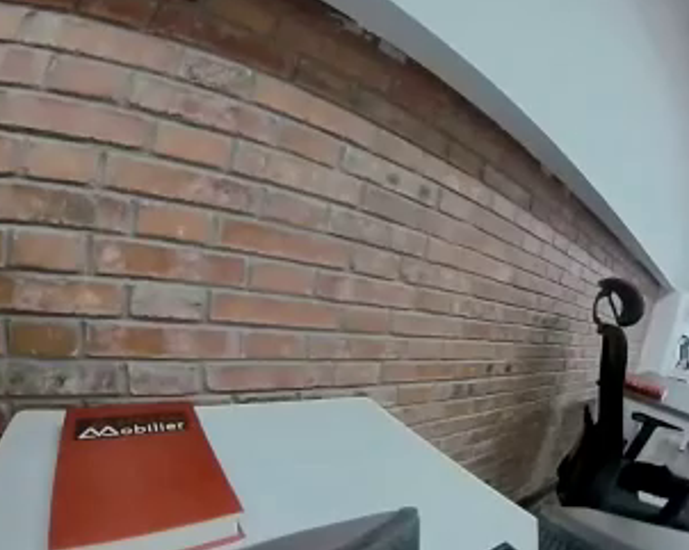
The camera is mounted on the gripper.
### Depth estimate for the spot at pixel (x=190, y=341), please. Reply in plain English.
It's roughly 55.9 cm from the lens.

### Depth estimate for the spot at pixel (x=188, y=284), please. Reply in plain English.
It's roughly 55.3 cm from the lens.

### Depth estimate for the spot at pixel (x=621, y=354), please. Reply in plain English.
It's roughly 75.2 cm from the lens.

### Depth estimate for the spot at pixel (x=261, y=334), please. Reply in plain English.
It's roughly 61.2 cm from the lens.

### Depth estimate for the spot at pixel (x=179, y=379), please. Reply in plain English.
It's roughly 55.4 cm from the lens.

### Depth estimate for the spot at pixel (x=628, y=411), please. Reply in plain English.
It's roughly 98.8 cm from the lens.

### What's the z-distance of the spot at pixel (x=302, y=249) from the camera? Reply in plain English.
Its depth is about 63.2 cm.

